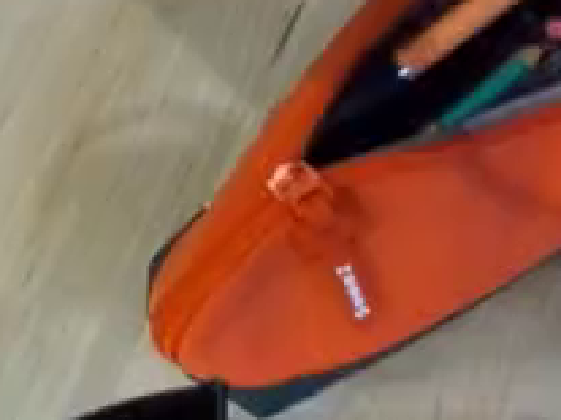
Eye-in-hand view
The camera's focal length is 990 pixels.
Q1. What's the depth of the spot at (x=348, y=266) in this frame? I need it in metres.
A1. about 0.309 metres

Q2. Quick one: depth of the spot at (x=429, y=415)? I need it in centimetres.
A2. about 36.4 centimetres

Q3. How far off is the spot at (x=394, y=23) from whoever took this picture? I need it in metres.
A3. about 0.317 metres

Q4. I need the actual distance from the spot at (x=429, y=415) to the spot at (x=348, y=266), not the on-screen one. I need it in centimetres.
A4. about 8.8 centimetres

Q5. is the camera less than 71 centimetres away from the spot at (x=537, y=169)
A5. yep

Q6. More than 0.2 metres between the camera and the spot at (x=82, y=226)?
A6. yep

